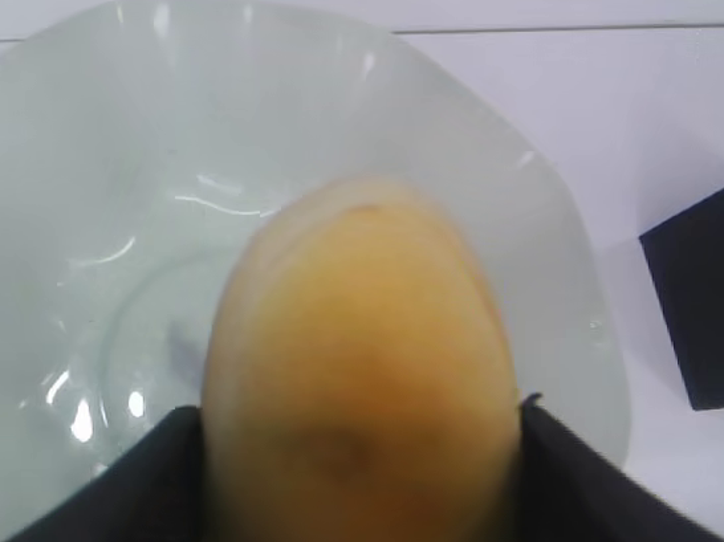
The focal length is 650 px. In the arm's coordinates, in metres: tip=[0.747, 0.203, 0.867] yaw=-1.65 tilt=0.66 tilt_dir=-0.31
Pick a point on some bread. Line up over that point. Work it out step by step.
Bread: at (357, 383)
Going straight down, the gripper lands at: (357, 453)
Gap right in the picture ~ -0.005 m
Gap up in the picture ~ 0.010 m
Picture right, in the arm's axes = (cos(yaw), sin(yaw)) = (cos(-1.65), sin(-1.65)) = (-0.079, -0.997)
Picture up, in the arm's axes = (-sin(yaw), cos(yaw)) = (0.997, -0.079)
Move = gap right * picture right + gap up * picture up = -0.005 * (-0.079, -0.997) + 0.010 * (0.997, -0.079) = (0.010, 0.004) m
New position = tip + move = (0.747, 0.203) + (0.010, 0.004) = (0.757, 0.207) m
Length of the move = sqrt(0.010**2 + 0.004**2) = 0.011 m
Already lined up (within 0.02 m)? 0.011 < 0.02, so yes
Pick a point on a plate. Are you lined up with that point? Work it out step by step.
Plate: at (478, 158)
Going straight down, the gripper lands at: (357, 453)
Gap right in the picture ~ 0.050 m
Gap up in the picture ~ 0.093 m
Picture right, in the arm's axes = (cos(yaw), sin(yaw)) = (cos(-1.65), sin(-1.65)) = (-0.079, -0.997)
Picture up, in the arm's axes = (-sin(yaw), cos(yaw)) = (0.997, -0.079)
Move = gap right * picture right + gap up * picture up = 0.050 * (-0.079, -0.997) + 0.093 * (0.997, -0.079) = (0.089, -0.057) m
New position = tip + move = (0.747, 0.203) + (0.089, -0.057) = (0.836, 0.146) m
Length of the move = sqrt(0.089**2 + (-0.057)**2) = 0.106 m
Lined up (within 0.02 m)? 0.106 >= 0.02, so no
